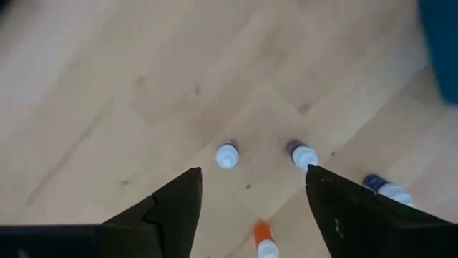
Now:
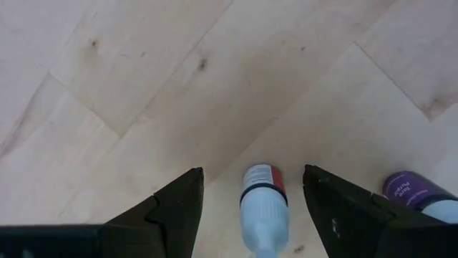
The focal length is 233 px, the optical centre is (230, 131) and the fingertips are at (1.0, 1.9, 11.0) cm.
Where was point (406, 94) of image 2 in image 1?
[291, 103]
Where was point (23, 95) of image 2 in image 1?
[97, 110]
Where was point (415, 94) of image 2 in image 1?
[294, 103]
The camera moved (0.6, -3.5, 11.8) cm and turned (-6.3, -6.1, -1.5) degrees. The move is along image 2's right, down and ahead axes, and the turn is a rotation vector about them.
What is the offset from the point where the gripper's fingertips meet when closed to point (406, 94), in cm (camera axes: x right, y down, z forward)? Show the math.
Match in image 1: (291, 103)
Lens distortion: small
Without the rotation = (291, 103) rotated by (6.3, 6.1, 1.5) degrees = (321, 77)
Shift in x = 321 - 406 = -85 px
Pixels from centre = 321 - 230 = 91 px
Depth = (focal length * move right - pixels from centre * move ahead) / shift = (233 * 0.6 - 91 * 11.8) / (-85) = (139.8 - 1073.8) / (-85) = -934 / (-85) = 11.0 cm
Right of the camera ≈ 8.5 cm
Down from the camera ≈ -1.8 cm
Offset = (right, down, depth) - fingertips = (8.5, -1.8, 11.0) - (1.0, 1.9, 11.0) = (7.5, -3.7, 0.0) cm
Between the fingers? no
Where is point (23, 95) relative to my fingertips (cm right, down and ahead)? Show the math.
Match in image 1: (97, 110)
Lens distortion: small
Without the rotation = (97, 110) rotated by (6.3, 6.1, 1.5) degrees = (127, 83)
Shift in x = 127 - 23 = 104 px
Pixels from centre = 127 - 230 = -103 px
Depth = (focal length * move right - pixels from centre * move ahead) / shift = (233 * 0.6 - (-103) * 11.8) / 104 = (139.8 - (-1215.4)) / 104 = 1355.2 / 104 = 13.0 cm
Right of the camera ≈ -11.7 cm
Down from the camera ≈ -2.1 cm
Offset = (right, down, depth) - fingertips = (-11.7, -2.1, 13.0) - (1.0, 1.9, 11.0) = (-12.7, -4.0, 2.0) cm
Between the fingers? no
